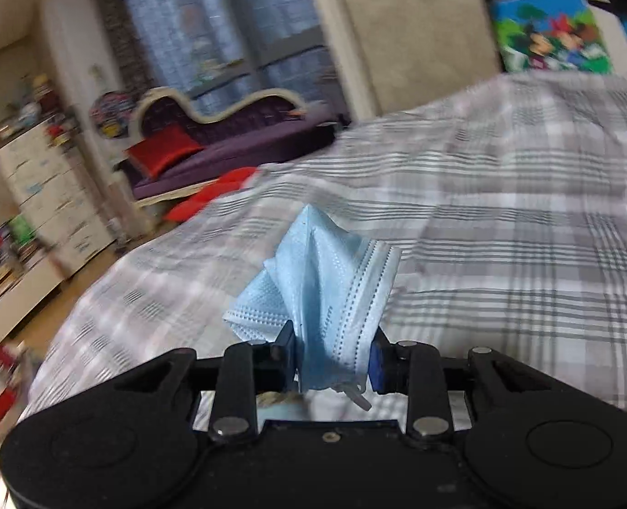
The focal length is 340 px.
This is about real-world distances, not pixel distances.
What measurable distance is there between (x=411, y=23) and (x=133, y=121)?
7.009 feet

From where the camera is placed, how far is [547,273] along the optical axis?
0.27 metres

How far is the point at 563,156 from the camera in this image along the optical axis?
34.8 cm

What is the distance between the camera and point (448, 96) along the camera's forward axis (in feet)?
2.06

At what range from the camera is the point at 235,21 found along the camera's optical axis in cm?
173.0

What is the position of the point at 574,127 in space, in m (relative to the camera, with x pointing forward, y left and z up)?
(0.342, -0.354, 0.172)

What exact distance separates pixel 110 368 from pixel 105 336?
0.304 feet

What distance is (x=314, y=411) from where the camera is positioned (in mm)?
256

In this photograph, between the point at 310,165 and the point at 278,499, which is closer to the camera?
the point at 278,499

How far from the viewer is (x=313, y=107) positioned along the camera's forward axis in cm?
155.6

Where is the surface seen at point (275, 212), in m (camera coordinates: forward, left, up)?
(0.514, 0.058, 0.063)

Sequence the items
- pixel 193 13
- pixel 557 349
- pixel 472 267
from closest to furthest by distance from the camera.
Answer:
pixel 557 349
pixel 472 267
pixel 193 13

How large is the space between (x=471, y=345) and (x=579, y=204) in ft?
0.93

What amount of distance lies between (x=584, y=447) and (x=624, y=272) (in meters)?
0.31

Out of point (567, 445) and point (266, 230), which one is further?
point (266, 230)

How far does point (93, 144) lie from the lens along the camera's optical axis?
1988 mm

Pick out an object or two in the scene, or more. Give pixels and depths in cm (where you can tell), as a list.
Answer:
- plaid bedspread (530,227): 33.9 cm
- purple sofa (215,145)

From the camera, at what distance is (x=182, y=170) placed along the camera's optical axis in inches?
66.27
